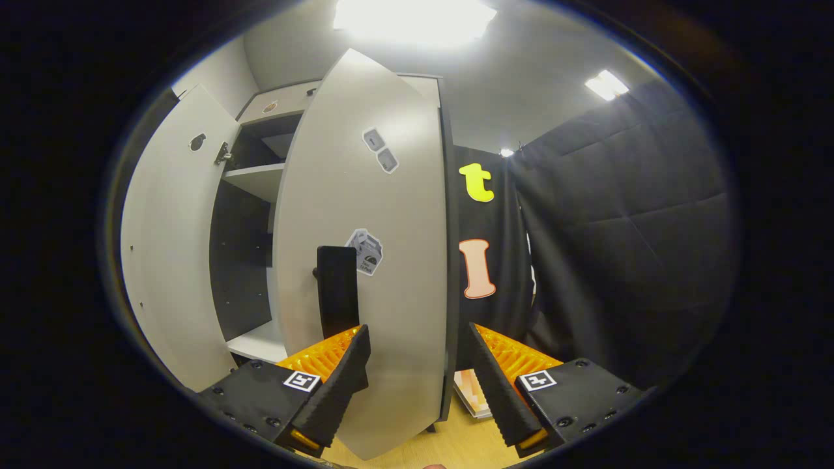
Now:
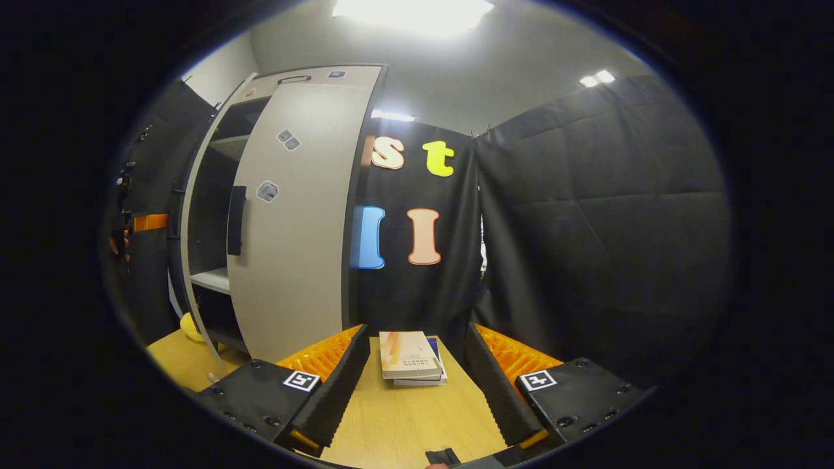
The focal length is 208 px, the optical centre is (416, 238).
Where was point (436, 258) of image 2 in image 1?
[492, 289]
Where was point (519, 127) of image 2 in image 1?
[554, 143]
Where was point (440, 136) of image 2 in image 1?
[474, 158]
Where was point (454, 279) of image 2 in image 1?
[508, 307]
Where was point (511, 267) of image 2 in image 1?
[566, 288]
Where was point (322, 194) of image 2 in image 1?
[425, 251]
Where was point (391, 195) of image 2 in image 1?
hidden
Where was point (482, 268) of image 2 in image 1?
[533, 291]
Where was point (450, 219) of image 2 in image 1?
[498, 247]
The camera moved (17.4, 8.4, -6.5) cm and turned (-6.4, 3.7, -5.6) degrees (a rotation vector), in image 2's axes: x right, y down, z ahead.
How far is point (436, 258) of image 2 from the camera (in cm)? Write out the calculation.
Match in image 1: (492, 289)
Lens distortion: too large to triangulate
Estimated depth ~ 102.6 cm
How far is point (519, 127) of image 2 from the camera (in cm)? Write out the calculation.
Match in image 1: (554, 143)
Lens distortion: too large to triangulate
Estimated depth ~ 80.5 cm
